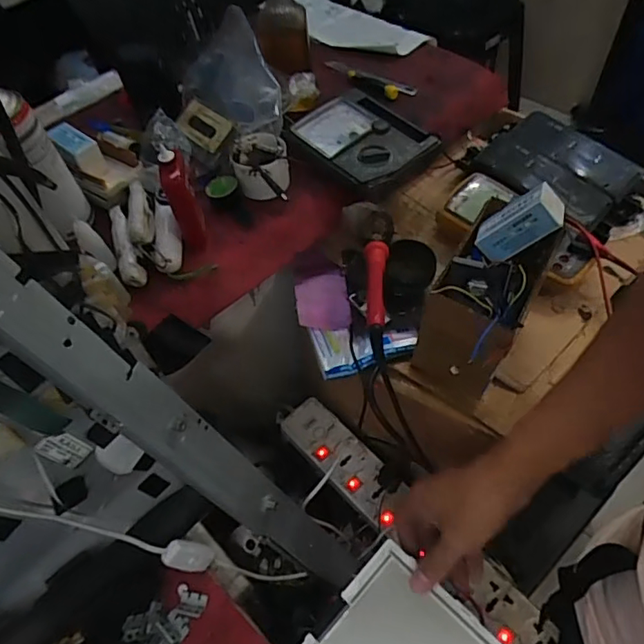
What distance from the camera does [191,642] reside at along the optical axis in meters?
0.468

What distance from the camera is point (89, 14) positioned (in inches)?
45.14

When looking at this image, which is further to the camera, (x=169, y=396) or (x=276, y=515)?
(x=276, y=515)

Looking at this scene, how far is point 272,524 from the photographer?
471 mm

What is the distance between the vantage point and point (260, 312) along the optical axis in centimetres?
68.8

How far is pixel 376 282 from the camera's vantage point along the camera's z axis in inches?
21.20

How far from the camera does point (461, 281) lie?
45.9 centimetres

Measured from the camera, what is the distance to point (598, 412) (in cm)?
37.4

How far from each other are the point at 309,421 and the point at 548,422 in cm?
35.6

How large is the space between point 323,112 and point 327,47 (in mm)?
217

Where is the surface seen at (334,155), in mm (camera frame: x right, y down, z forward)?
(15, -197, 624)

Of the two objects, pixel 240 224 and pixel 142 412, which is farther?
pixel 240 224

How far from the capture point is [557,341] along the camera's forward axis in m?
0.562

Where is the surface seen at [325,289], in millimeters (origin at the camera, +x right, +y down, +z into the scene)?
(4, -37, 616)

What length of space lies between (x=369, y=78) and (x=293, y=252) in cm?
28.7

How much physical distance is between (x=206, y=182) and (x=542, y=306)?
41.0cm

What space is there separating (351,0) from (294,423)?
182.6 cm

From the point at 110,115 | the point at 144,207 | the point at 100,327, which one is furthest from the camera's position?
the point at 110,115

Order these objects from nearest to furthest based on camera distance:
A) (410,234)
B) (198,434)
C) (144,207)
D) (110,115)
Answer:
(198,434), (144,207), (410,234), (110,115)

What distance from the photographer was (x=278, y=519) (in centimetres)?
47.5

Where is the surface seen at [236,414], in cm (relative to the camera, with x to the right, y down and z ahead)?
(-12.9, 14.0, 79.9)

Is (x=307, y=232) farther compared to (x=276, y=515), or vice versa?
(x=307, y=232)

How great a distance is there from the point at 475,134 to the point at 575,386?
0.475 meters
